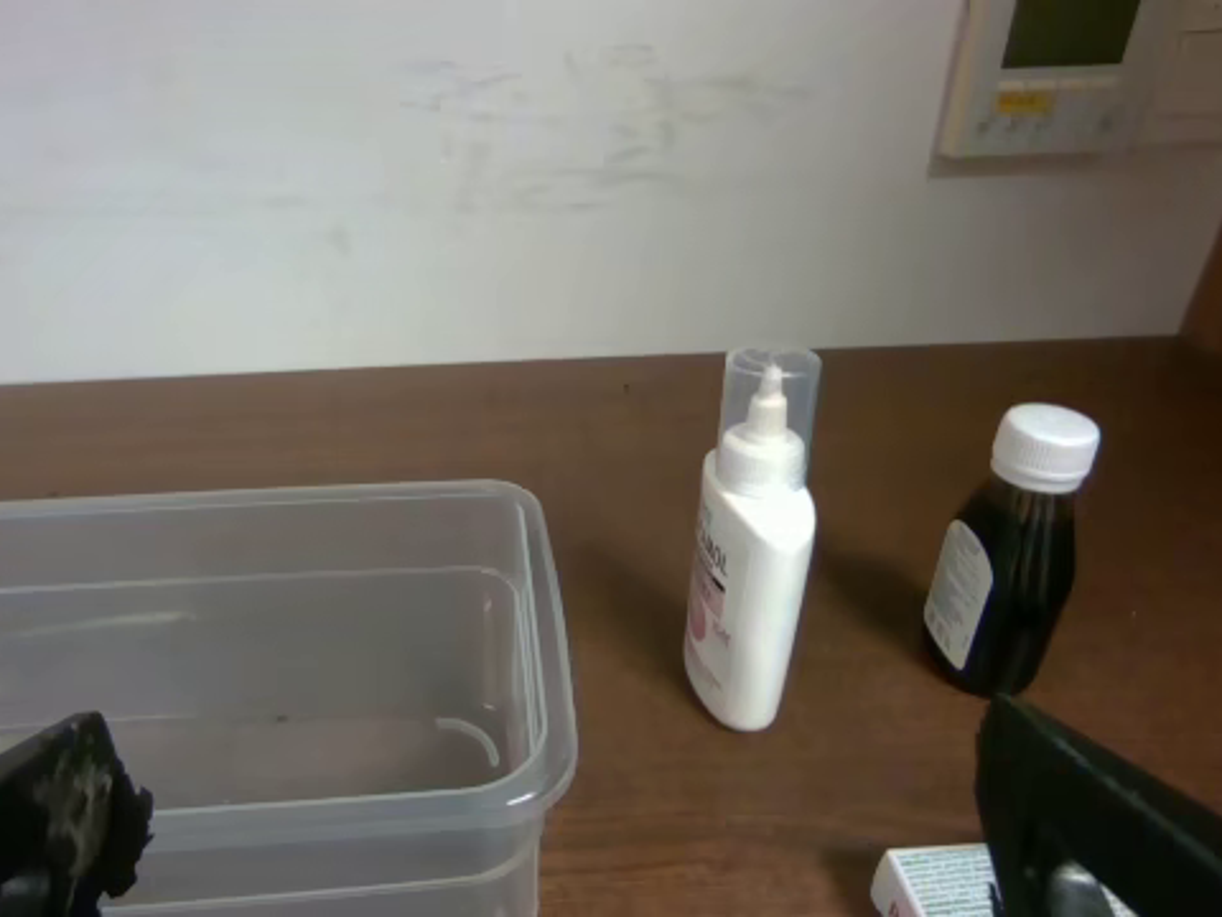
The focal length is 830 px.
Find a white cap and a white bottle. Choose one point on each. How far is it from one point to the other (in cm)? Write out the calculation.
White cap: at (1045, 447), depth: about 28.0 cm
White bottle: at (757, 518), depth: about 27.0 cm
Offset across the image: about 10.5 cm
Depth offset = 28.0 - 27.0 = 1.0 cm
Straight-line distance = sqrt(offset across the image^2 + depth offset^2) = sqrt(10.5^2 + 1.0^2) = 10.5 cm
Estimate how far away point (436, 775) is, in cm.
30.0
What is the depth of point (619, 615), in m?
0.374
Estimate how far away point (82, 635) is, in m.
0.303
